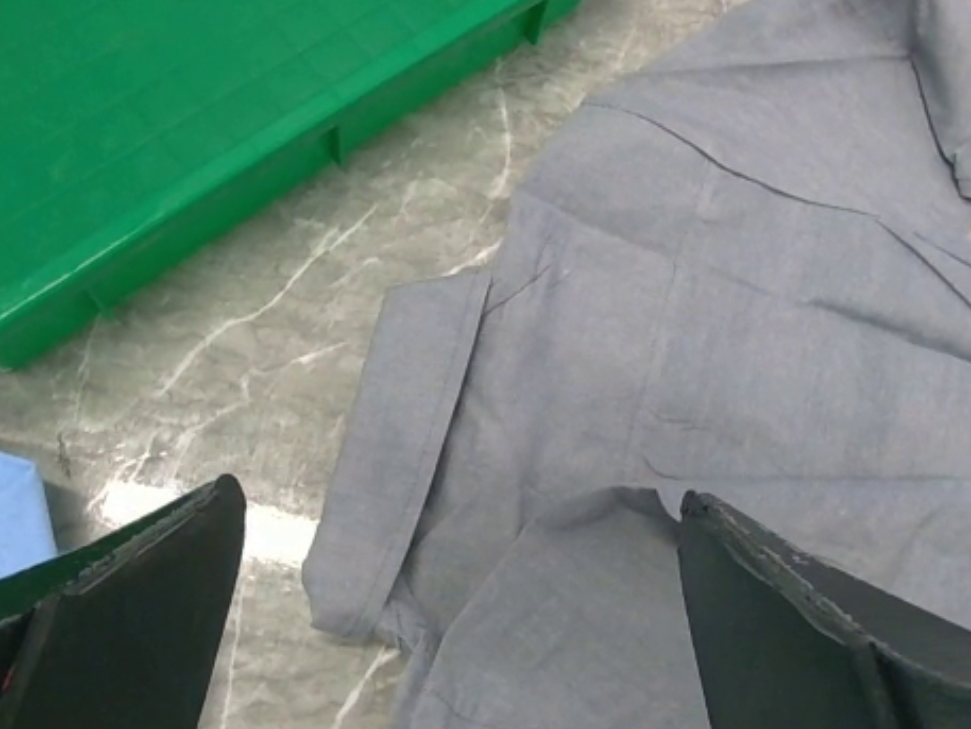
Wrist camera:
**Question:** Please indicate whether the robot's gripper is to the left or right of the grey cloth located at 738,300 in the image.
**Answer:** left

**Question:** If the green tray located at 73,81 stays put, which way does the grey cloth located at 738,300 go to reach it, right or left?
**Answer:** left

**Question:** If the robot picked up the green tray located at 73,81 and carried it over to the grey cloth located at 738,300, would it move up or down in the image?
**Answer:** down

